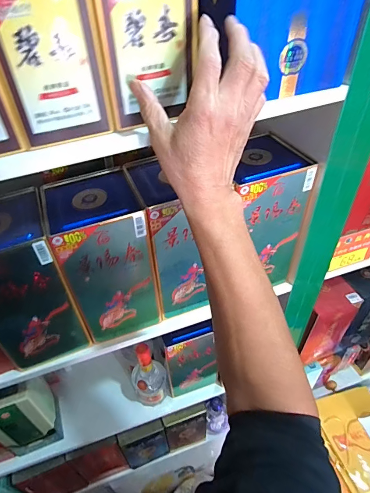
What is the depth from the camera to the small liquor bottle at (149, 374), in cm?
87.1
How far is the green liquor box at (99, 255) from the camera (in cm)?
58.9
